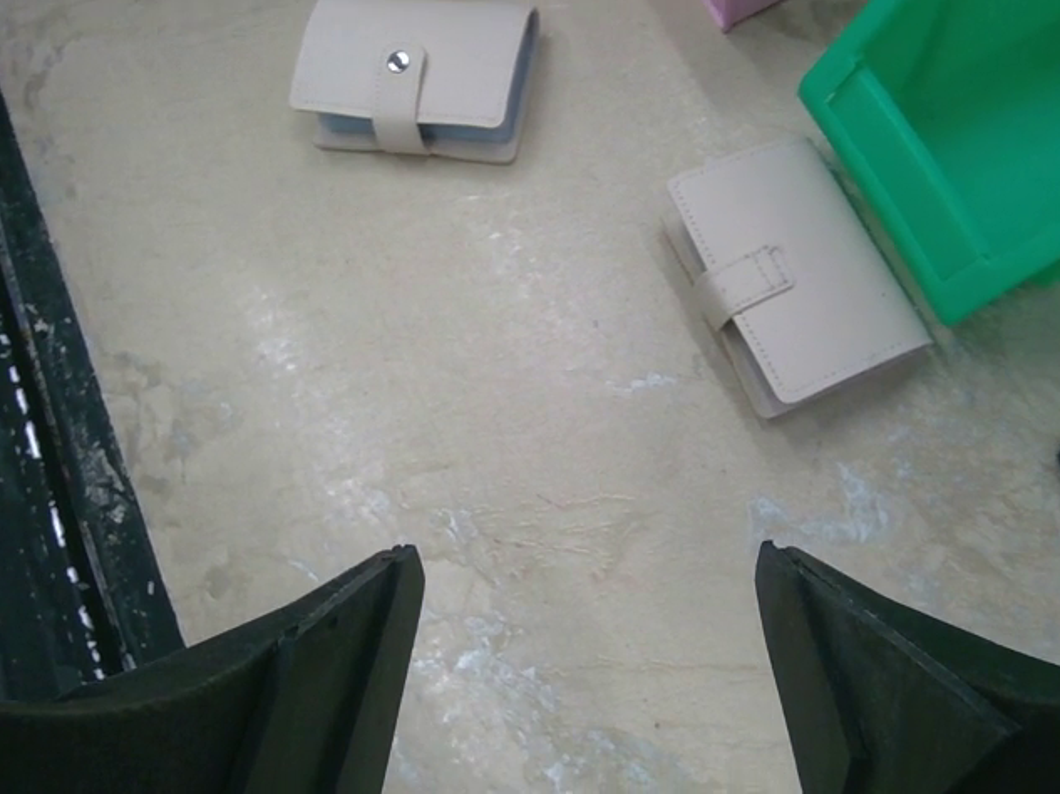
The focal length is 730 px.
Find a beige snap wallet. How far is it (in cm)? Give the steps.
Pixel: (411, 66)
Endpoints: (298, 65), (526, 85)
Size in the image = sqrt((526 - 298)^2 + (85 - 65)^2) = 229 px
Real size: about 10.8 cm
Distance = focal length * real size / size in the image = 730 * 10.8 / 229 = 34.4 cm
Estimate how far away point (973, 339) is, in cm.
30.4
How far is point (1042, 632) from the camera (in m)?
0.277
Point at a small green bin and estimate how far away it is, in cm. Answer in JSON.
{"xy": [1032, 114], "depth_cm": 32.2}
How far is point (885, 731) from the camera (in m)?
0.086
